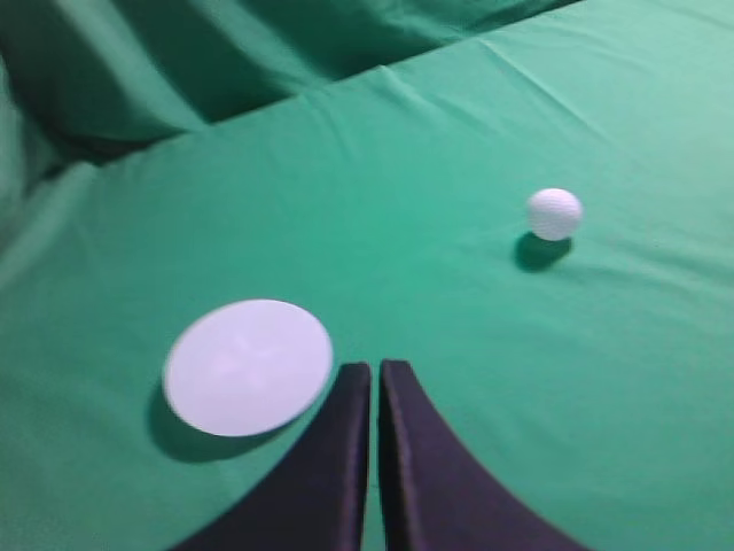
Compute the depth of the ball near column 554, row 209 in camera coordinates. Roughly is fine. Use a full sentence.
The distance from the camera to the ball near column 554, row 209 is 417 mm.
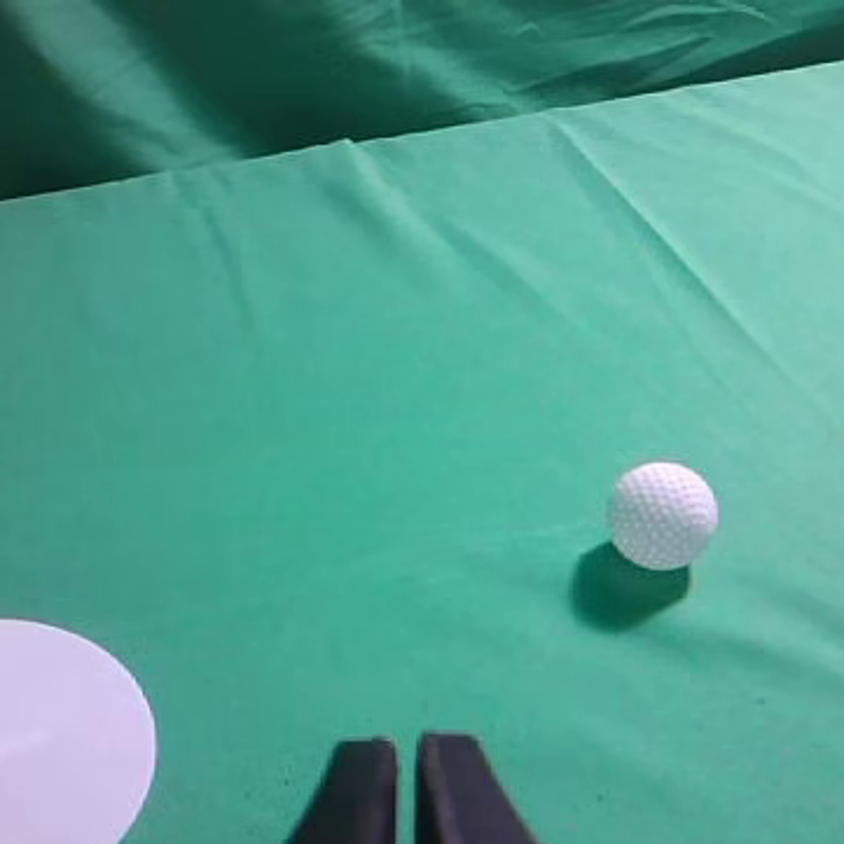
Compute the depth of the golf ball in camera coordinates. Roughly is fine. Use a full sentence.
The distance from the camera to the golf ball is 410 mm.
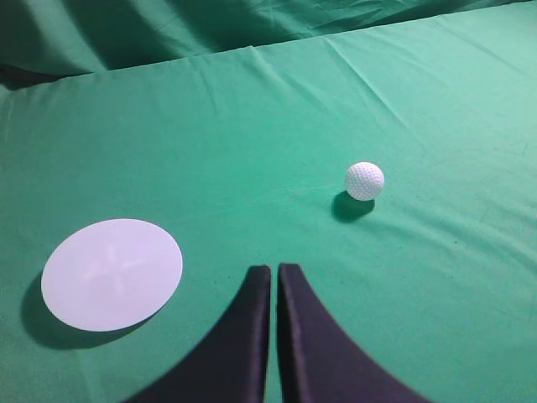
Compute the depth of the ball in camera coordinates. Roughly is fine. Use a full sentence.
The distance from the camera to the ball is 408 mm.
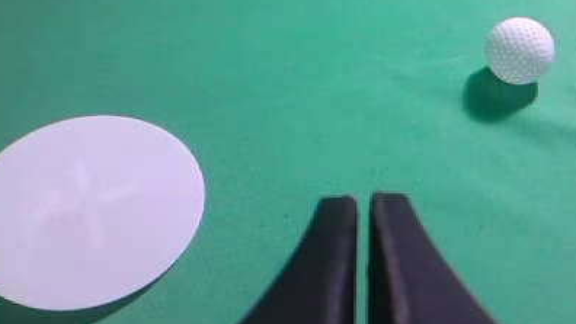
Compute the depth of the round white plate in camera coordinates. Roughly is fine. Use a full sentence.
The distance from the camera to the round white plate is 373 mm.
